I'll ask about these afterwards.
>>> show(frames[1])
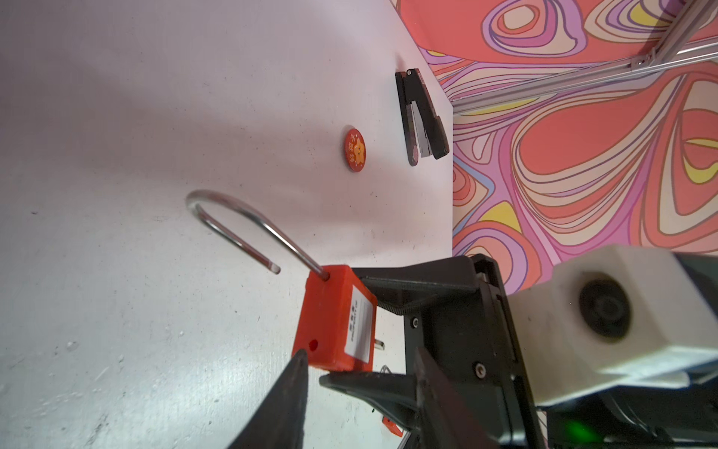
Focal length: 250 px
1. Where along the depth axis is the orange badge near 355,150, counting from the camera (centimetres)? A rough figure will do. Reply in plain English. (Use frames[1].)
Maybe 31 cm.
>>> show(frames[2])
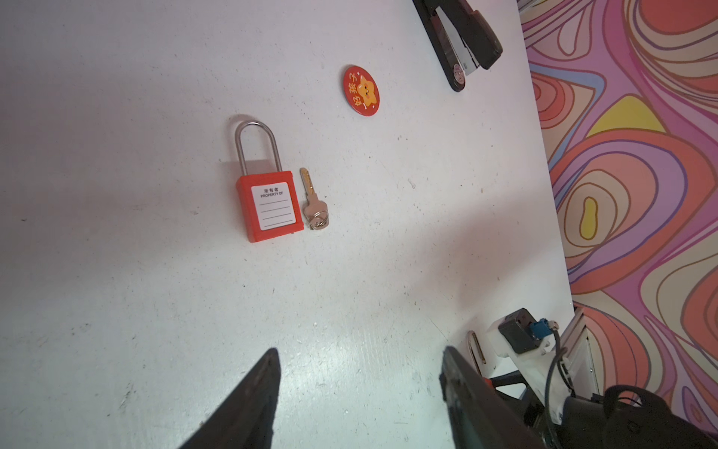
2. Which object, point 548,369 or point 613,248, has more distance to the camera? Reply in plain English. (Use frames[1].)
Point 548,369.
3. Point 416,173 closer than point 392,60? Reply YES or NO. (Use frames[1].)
NO.
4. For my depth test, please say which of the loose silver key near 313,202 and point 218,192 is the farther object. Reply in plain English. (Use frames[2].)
The loose silver key near 313,202 lies farther out.
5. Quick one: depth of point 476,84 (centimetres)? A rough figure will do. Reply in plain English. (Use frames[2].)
43 cm or so.
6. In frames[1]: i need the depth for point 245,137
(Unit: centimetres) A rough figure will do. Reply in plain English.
About 20 cm.
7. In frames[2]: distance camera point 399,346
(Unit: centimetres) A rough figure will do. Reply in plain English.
It's 27 cm away.
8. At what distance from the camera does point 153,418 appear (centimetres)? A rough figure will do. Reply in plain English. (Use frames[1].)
15 cm or so.
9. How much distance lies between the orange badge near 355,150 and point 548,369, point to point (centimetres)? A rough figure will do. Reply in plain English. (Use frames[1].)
~26 cm
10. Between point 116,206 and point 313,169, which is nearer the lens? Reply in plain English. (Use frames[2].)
Point 116,206 is nearer the lens.
